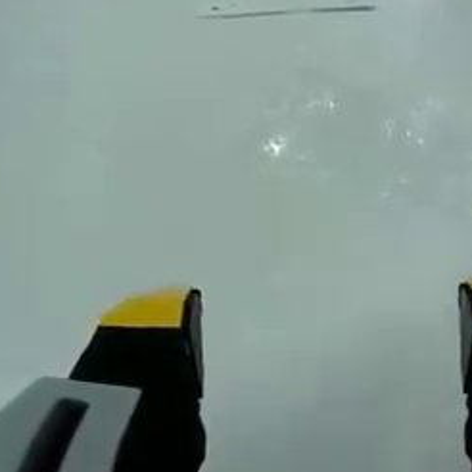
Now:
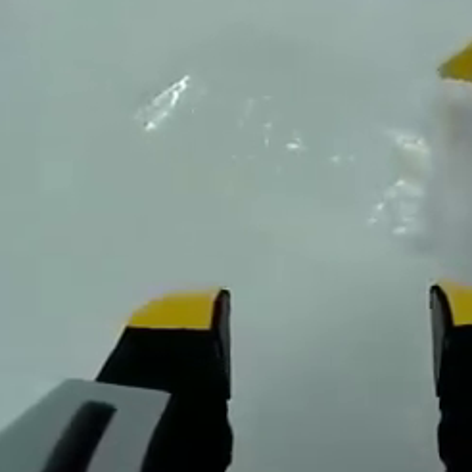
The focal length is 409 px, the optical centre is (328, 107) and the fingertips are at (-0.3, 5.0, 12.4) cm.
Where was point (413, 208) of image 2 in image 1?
[447, 251]
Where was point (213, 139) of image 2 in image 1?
[253, 171]
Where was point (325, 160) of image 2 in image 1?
[362, 202]
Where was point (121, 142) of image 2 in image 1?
[158, 162]
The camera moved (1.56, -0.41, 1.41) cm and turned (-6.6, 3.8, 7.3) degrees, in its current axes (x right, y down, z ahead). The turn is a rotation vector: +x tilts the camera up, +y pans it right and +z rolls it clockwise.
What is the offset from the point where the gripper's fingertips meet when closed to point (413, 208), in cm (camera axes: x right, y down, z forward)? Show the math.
In image 1: (447, 251)
Lens distortion: too large to triangulate
Depth by eye ≈ 25.3 cm
Right of the camera ≈ 5.4 cm
Down from the camera ≈ 6.5 cm
Offset = (right, down, depth) − fingertips = (5.4, 6.5, 25.3) − (-0.3, 5.0, 12.4) = (5.7, 1.5, 12.9) cm
Between the fingers? no
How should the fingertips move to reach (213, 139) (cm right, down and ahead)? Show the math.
In image 1: (253, 171)
Lens distortion: too large to triangulate
Depth by eye ≈ 29.3 cm
Right of the camera ≈ -8.4 cm
Down from the camera ≈ 2.3 cm
Offset = (right, down, depth) − fingertips = (-8.4, 2.3, 29.3) − (-0.3, 5.0, 12.4) = (-8.1, -2.7, 16.9) cm
Between the fingers? no
